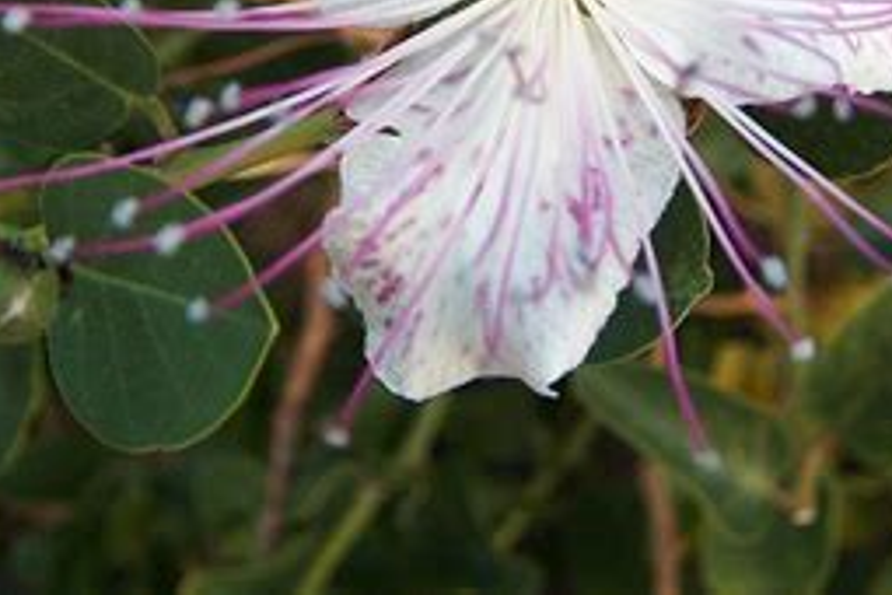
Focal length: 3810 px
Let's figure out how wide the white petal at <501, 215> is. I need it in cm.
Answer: 2.5
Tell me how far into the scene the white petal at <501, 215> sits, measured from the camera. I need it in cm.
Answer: 23.8
